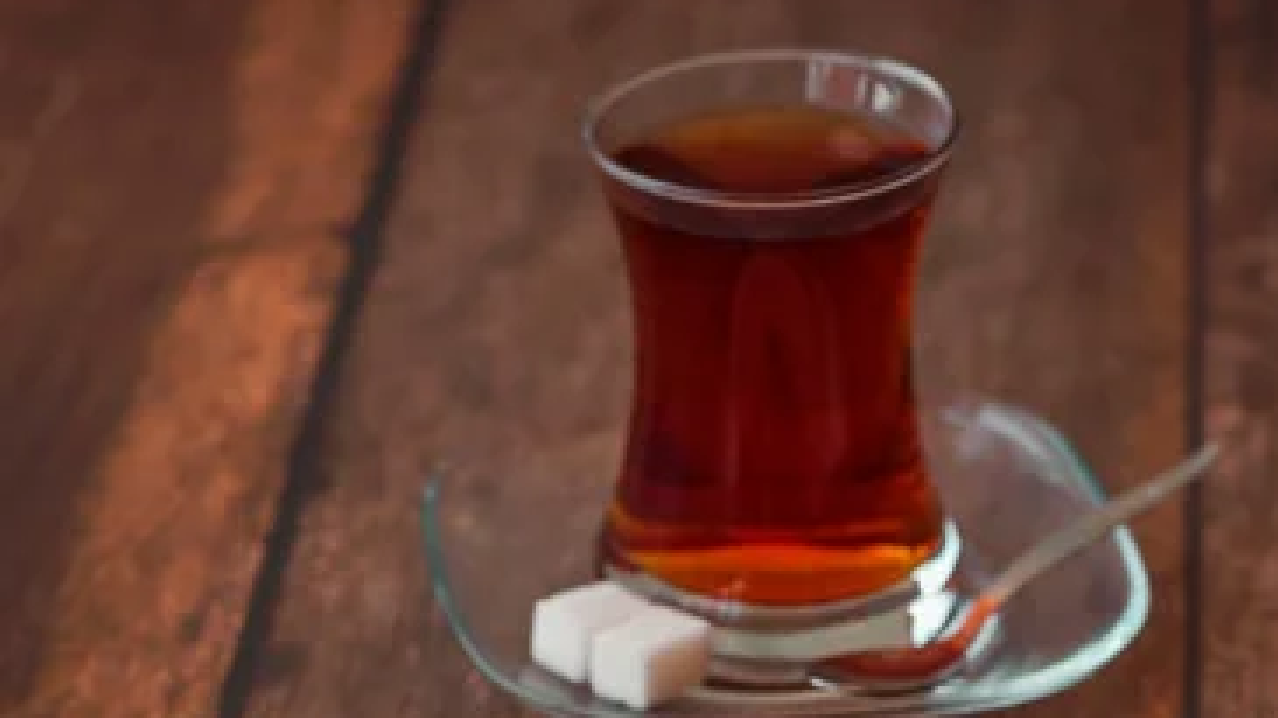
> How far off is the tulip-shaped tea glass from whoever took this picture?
Its depth is about 36 inches.
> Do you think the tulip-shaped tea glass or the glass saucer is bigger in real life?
The glass saucer is the bigger object.
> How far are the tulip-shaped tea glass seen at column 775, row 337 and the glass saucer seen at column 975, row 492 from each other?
Around 4 inches, point to point.
